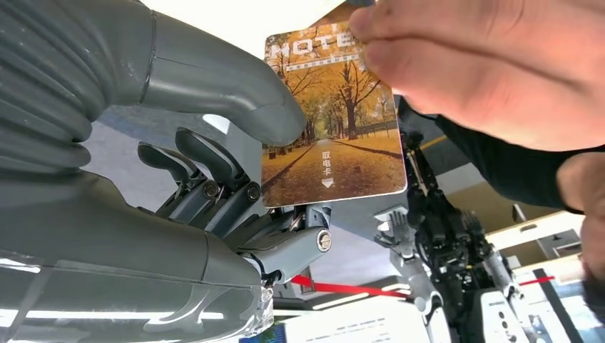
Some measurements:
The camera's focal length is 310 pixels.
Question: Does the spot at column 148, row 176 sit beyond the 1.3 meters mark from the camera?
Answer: Yes

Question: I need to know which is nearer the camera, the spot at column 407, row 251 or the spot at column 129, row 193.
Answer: The spot at column 407, row 251

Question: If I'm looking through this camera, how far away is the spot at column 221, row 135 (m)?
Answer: 1.83 meters

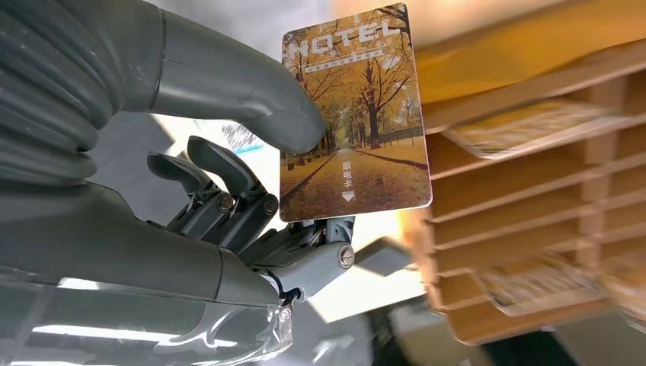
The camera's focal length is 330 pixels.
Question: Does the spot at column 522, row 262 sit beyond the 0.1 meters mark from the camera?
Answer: Yes

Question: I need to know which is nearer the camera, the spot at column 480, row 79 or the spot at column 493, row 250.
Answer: The spot at column 480, row 79

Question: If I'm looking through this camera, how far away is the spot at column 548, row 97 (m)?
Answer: 0.17 meters

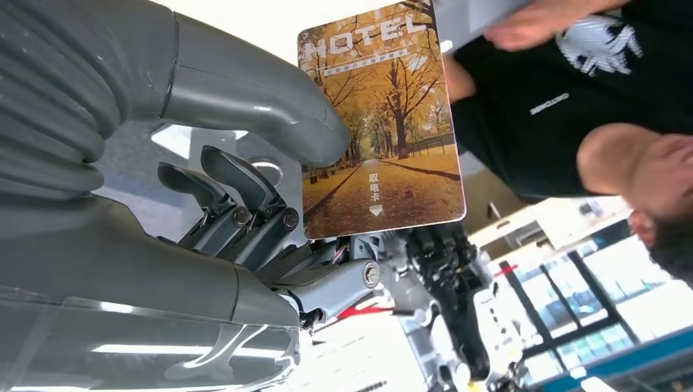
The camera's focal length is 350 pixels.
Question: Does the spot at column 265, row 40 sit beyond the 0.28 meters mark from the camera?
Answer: Yes

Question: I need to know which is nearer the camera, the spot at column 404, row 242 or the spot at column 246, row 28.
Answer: The spot at column 246, row 28

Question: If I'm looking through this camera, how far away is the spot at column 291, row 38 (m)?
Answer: 0.45 meters

